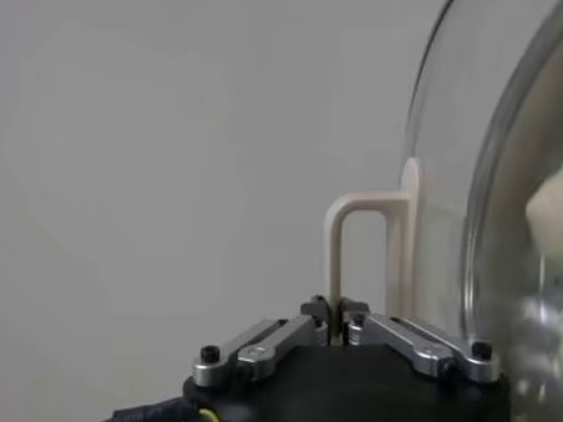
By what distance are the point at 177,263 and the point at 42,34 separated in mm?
332

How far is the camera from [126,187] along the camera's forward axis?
21.64 inches

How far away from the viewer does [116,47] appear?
0.528 m

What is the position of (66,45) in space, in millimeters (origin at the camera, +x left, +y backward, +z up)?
(268, -529, 207)

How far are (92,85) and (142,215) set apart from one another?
0.176m

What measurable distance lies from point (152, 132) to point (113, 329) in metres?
0.273

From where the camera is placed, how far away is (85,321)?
0.576 metres

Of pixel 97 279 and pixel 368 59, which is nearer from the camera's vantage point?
pixel 368 59

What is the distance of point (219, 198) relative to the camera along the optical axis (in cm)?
54.9

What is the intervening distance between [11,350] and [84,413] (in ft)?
0.432

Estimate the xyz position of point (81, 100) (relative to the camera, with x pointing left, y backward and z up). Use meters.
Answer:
(0.253, -0.537, 0.141)

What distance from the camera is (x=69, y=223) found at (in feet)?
1.838

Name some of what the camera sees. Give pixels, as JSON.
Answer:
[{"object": "glass", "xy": [495, 164]}]

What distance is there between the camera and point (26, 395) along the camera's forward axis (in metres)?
0.594

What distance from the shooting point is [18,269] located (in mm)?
571

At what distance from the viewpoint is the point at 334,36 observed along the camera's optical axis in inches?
20.20
